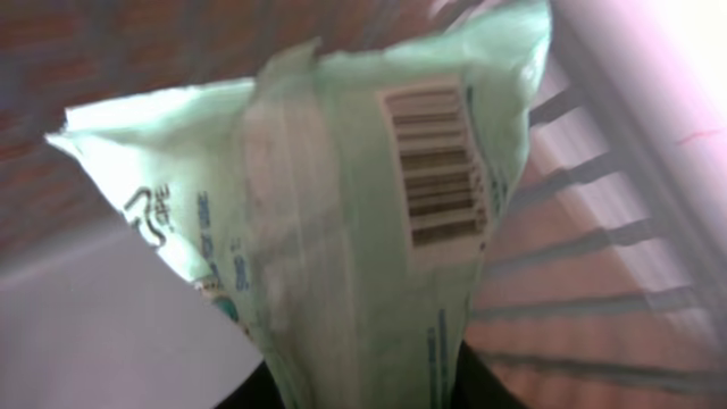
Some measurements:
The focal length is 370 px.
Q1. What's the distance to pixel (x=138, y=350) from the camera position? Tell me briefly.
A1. The range from the camera to pixel (x=138, y=350) is 0.263 m.

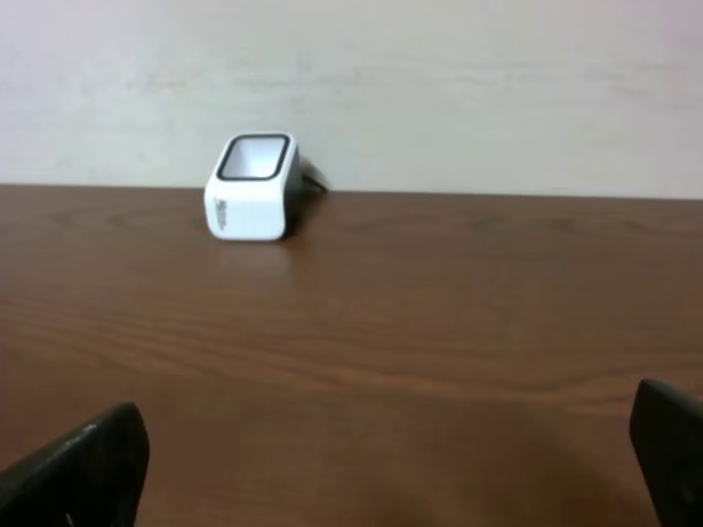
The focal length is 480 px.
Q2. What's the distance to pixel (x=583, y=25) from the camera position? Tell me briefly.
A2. The range from the camera to pixel (x=583, y=25) is 0.465 m.

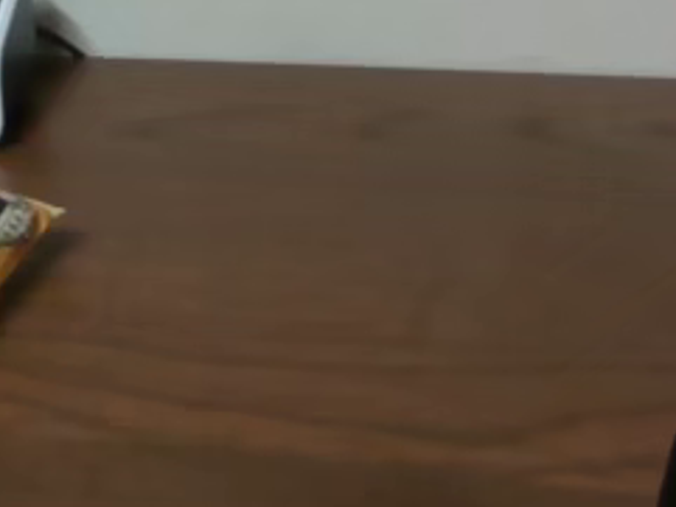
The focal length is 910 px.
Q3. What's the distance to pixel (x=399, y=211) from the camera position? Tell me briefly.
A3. The range from the camera to pixel (x=399, y=211) is 0.454 m.

